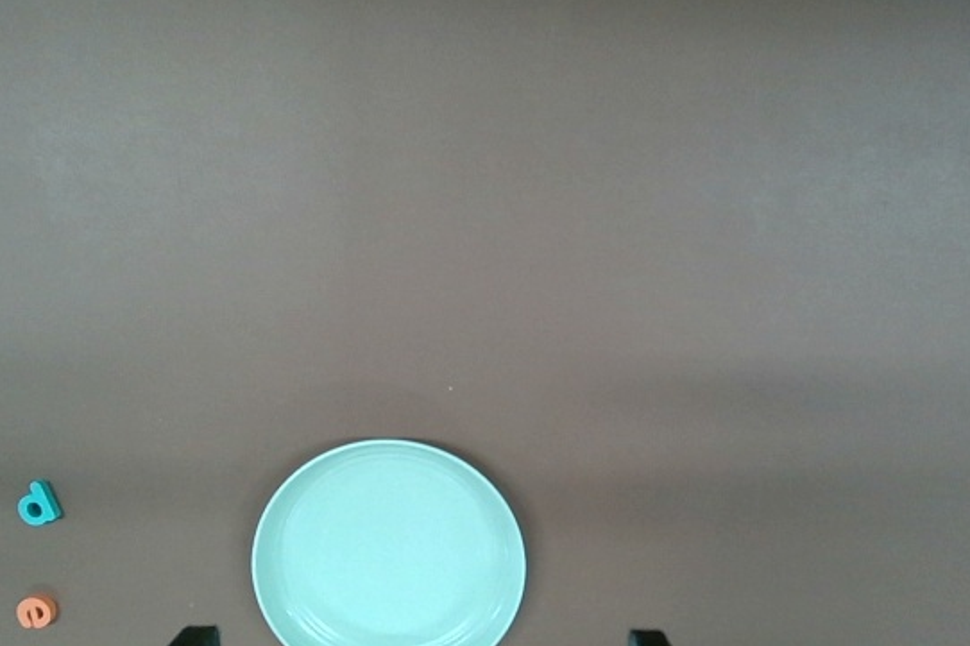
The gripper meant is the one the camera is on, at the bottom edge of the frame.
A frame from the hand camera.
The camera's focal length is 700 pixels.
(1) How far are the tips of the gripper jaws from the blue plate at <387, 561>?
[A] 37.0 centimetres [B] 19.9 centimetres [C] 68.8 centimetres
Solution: A
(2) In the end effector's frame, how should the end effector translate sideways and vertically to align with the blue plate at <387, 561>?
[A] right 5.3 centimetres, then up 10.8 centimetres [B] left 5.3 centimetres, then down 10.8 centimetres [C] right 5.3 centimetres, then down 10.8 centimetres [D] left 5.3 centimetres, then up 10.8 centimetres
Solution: B
